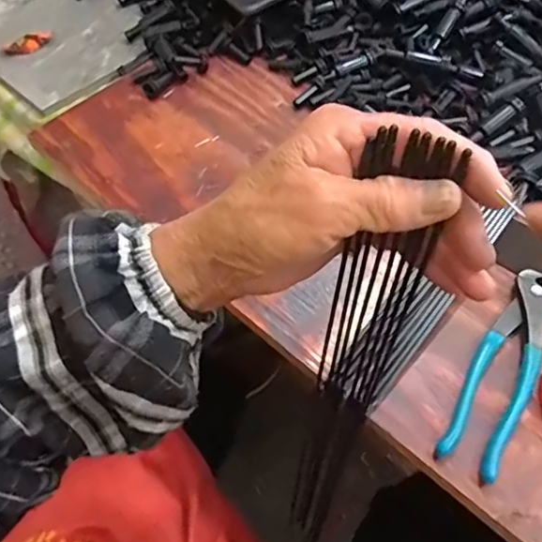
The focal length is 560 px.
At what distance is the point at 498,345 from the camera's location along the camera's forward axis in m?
0.407

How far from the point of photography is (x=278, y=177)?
23.0 centimetres

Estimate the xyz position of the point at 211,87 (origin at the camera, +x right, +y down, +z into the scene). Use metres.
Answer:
(-0.064, -0.197, 0.587)

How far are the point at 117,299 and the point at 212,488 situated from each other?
0.406 metres

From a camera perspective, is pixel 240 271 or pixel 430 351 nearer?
pixel 240 271

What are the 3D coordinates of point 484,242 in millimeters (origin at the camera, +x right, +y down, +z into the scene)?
(90, -12, 234)

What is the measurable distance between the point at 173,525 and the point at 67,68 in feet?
1.633

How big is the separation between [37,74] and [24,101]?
39mm

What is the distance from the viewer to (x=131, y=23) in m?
0.665

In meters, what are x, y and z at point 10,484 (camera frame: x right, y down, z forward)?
(-0.131, 0.107, 0.286)

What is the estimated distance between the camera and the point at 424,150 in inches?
9.03

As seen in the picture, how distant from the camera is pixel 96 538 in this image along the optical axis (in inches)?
19.74

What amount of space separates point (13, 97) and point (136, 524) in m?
0.469

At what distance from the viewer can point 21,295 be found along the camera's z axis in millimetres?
276

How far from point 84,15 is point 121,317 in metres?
0.602

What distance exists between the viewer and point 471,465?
0.369 metres

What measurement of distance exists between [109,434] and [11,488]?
0.056m

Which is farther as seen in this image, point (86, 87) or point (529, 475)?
point (86, 87)

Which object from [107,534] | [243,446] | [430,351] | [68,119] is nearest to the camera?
[430,351]

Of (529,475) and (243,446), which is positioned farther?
(243,446)

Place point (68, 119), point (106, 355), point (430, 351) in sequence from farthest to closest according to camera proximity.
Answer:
point (68, 119), point (430, 351), point (106, 355)

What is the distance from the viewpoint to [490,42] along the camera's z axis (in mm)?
599

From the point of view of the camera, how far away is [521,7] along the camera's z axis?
1.984 ft
